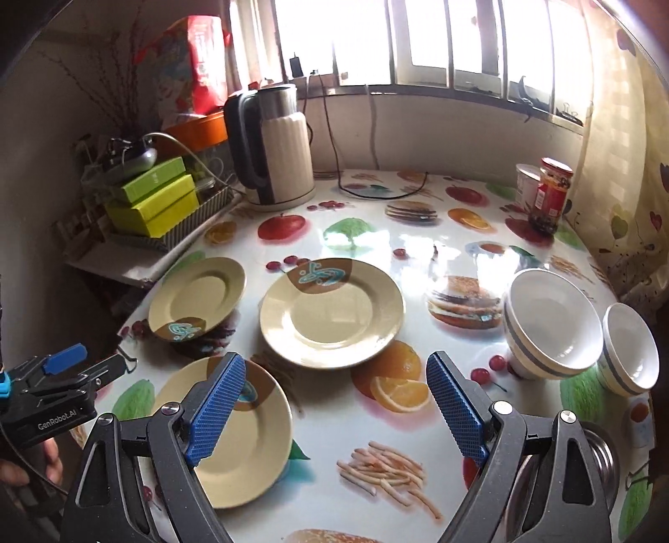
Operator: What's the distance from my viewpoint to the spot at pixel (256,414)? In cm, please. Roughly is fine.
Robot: 20 centimetres
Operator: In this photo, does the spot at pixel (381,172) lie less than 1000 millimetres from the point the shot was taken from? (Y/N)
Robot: Y
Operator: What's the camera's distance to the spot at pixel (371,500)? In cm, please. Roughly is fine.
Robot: 14 centimetres
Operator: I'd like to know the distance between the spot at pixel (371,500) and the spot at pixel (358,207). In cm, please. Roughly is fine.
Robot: 43 centimetres
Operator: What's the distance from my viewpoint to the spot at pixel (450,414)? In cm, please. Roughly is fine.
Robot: 8 centimetres
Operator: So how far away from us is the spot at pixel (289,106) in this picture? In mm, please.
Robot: 374 millimetres
